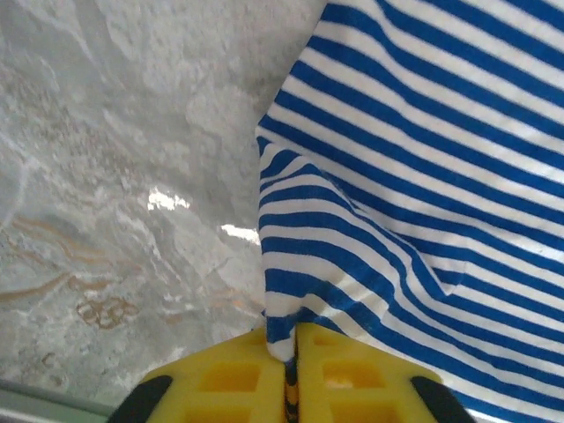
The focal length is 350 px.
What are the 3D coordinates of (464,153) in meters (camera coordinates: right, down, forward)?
(0.064, -0.021, 0.123)

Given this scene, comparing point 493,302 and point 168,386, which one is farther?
point 493,302

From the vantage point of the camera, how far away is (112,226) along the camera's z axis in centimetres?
12.9

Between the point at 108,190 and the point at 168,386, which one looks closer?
the point at 168,386

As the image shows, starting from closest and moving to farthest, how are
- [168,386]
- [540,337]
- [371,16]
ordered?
[168,386] < [371,16] < [540,337]

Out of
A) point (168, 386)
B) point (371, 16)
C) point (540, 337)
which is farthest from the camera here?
point (540, 337)

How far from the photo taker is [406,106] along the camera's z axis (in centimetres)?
11.6

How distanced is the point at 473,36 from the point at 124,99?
0.115 m

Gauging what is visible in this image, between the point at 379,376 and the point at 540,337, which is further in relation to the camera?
the point at 540,337

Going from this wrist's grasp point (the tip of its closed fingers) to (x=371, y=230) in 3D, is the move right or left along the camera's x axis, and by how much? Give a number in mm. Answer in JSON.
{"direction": "right", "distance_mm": 28}

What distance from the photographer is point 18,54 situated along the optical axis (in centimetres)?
10.7

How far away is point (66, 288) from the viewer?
13.8cm

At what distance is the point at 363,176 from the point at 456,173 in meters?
0.034

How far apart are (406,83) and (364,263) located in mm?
61

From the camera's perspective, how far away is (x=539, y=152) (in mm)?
123

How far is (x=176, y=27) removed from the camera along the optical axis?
106mm

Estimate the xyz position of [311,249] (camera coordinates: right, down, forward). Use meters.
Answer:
(0.007, 0.010, 0.096)

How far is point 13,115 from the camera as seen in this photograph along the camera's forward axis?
0.113 metres

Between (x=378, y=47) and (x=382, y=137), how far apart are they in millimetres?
28

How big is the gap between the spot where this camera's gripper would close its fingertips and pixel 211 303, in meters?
0.060

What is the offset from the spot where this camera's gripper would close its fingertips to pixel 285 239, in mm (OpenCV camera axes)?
(-2, -28, 2)

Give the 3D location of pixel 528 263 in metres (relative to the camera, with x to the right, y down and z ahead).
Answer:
(0.097, 0.021, 0.137)

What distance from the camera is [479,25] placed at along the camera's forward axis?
10.8cm

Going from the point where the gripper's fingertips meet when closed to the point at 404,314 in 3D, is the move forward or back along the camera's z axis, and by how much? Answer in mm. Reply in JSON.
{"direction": "forward", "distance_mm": 45}

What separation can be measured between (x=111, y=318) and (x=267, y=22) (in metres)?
0.129

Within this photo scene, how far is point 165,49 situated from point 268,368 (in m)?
0.098

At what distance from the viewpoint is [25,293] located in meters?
0.138
